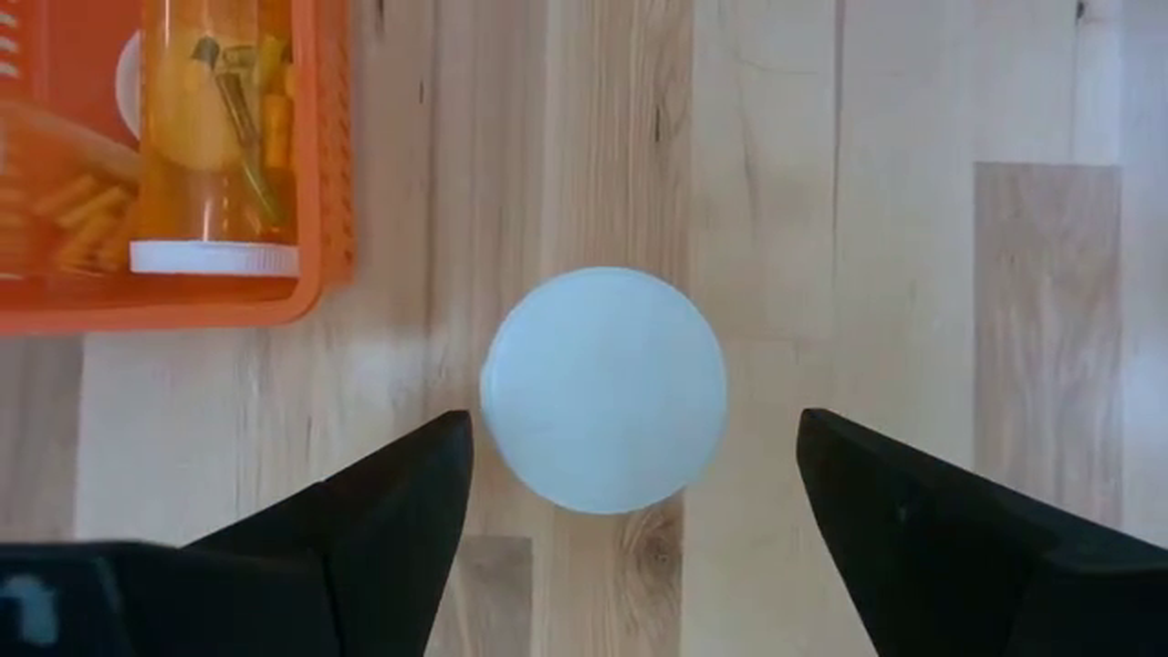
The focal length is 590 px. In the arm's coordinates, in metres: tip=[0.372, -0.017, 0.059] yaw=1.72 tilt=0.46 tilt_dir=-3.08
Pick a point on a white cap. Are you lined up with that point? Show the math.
White cap: at (603, 384)
Going straight down, the gripper lands at: (643, 436)
Gap right in the image ~ -0.008 m
Gap up in the image ~ 0.010 m
Image right, in the arm's axes = (cos(yaw), sin(yaw)) = (cos(1.72), sin(1.72)) = (-0.149, 0.989)
Image up, in the arm's axes = (-sin(yaw), cos(yaw)) = (-0.989, -0.149)
Move = gap right * image right + gap up * image up = -0.008 * (-0.149, 0.989) + 0.010 * (-0.989, -0.149) = (-0.009, -0.009) m
Target = tip + move = (0.372, -0.017) + (-0.009, -0.009) = (0.363, -0.026) m
Length of the move = sqrt((-0.009)**2 + (-0.009)**2) = 0.013 m
Lined up (within 0.02 m)? 0.013 < 0.02, so yes
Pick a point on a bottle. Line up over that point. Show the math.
Bottle: at (216, 212)
Going straight down, the gripper lands at: (643, 436)
Gap right in the image ~ -0.098 m
Gap up in the image ~ 0.052 m
Image right, in the arm's axes = (cos(yaw), sin(yaw)) = (cos(1.72), sin(1.72)) = (-0.149, 0.989)
Image up, in the arm's axes = (-sin(yaw), cos(yaw)) = (-0.989, -0.149)
Move = gap right * image right + gap up * image up = -0.098 * (-0.149, 0.989) + 0.052 * (-0.989, -0.149) = (-0.037, -0.105) m
Target = tip + move = (0.372, -0.017) + (-0.037, -0.105) = (0.335, -0.122) m
Length of the move = sqrt((-0.037)**2 + (-0.105)**2) = 0.111 m
Already lined up (within 0.02 m)? 0.111 >= 0.02, so no
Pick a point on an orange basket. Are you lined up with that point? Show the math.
Orange basket: at (241, 307)
Going straight down, the gripper lands at: (643, 436)
Gap right in the image ~ -0.078 m
Gap up in the image ~ 0.025 m
Image right, in the arm's axes = (cos(yaw), sin(yaw)) = (cos(1.72), sin(1.72)) = (-0.149, 0.989)
Image up, in the arm's axes = (-sin(yaw), cos(yaw)) = (-0.989, -0.149)
Move = gap right * image right + gap up * image up = -0.078 * (-0.149, 0.989) + 0.025 * (-0.989, -0.149) = (-0.013, -0.081) m
Target = tip + move = (0.372, -0.017) + (-0.013, -0.081) = (0.359, -0.098) m
Length of the move = sqrt((-0.013)**2 + (-0.081)**2) = 0.082 m
Lined up (within 0.02 m)? 0.082 >= 0.02, so no
